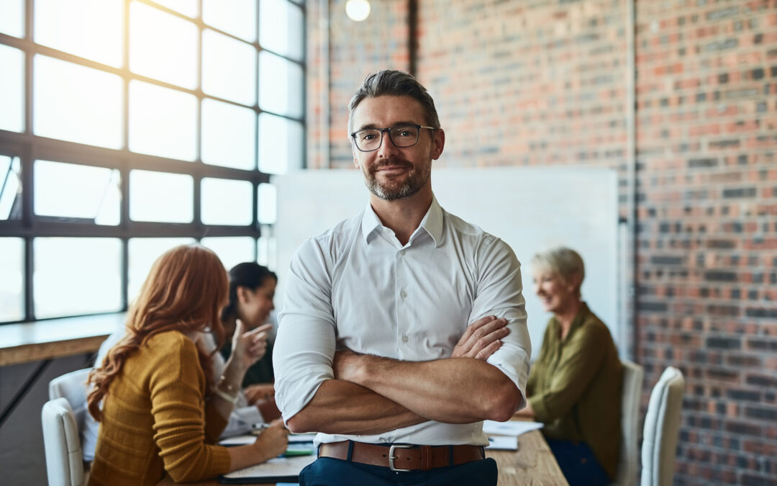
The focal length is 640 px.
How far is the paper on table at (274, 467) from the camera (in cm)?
186.7
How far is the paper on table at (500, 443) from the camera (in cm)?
212.3
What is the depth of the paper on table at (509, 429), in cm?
234.8
